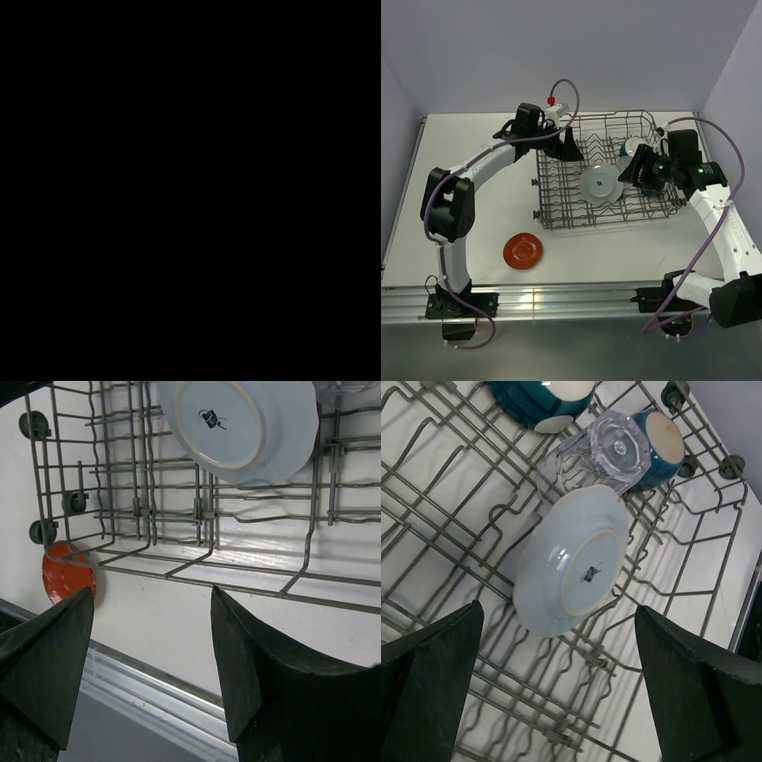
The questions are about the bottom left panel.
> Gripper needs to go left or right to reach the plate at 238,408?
The side of the gripper that the plate at 238,408 is on is the right.
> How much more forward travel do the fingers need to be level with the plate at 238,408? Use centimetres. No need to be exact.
The approach depth from the fingertips to the plate at 238,408 is about 16 cm.
